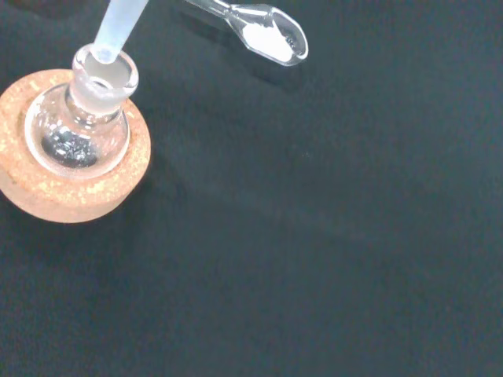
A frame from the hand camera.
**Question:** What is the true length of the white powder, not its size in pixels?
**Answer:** 4.3 cm

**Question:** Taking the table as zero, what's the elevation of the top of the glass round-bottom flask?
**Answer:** 8.8 cm

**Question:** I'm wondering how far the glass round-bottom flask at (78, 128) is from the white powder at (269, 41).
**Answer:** 19.7 cm

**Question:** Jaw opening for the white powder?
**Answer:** 2.3 cm

